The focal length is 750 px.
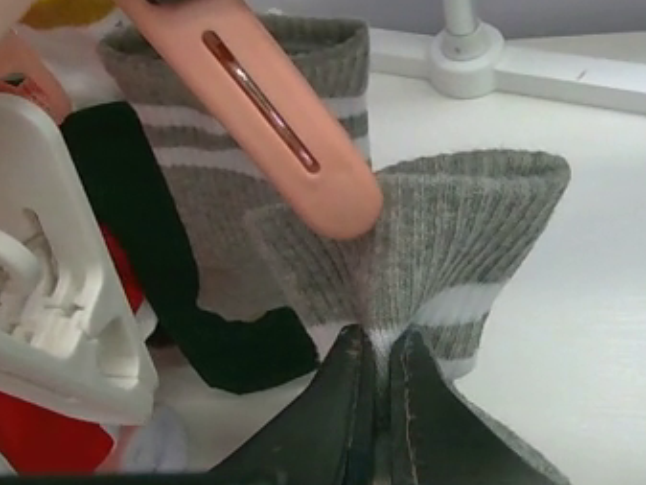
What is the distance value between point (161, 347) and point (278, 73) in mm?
375

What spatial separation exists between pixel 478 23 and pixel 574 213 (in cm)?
16.4

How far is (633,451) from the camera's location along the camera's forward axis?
362 millimetres

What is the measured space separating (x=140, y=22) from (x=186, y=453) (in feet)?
1.13

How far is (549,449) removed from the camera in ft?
1.23

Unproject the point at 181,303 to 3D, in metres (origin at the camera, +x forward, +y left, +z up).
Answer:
(0.363, 0.067, -0.029)

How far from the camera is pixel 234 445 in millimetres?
420

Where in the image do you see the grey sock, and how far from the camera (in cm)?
(455, 230), 13.6 cm

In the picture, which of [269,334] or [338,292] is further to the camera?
[269,334]

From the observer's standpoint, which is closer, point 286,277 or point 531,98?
point 286,277

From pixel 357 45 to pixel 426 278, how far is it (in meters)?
0.09

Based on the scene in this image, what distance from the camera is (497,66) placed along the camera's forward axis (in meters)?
0.54

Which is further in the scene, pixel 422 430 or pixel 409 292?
pixel 409 292

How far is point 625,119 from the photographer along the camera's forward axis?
0.50 m

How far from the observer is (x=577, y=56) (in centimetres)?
52.2

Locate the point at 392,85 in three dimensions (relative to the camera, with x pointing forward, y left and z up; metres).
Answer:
(0.576, -0.054, 0.121)

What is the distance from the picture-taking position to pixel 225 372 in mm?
422

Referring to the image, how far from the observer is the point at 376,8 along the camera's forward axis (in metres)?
0.61
